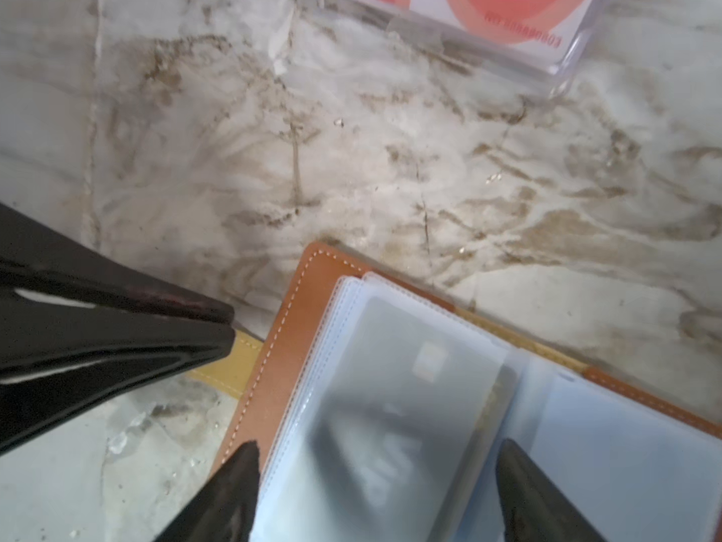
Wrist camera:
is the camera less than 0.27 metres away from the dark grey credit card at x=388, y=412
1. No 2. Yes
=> 2
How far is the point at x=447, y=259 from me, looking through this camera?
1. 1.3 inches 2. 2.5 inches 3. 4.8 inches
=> 3
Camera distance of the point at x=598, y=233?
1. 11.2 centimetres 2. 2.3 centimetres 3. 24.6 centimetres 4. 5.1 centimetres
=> 1
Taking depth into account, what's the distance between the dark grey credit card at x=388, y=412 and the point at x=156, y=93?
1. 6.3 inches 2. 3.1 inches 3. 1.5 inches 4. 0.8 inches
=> 1
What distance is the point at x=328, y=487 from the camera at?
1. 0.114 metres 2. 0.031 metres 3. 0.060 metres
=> 1
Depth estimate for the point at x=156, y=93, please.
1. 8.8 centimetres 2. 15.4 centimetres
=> 2
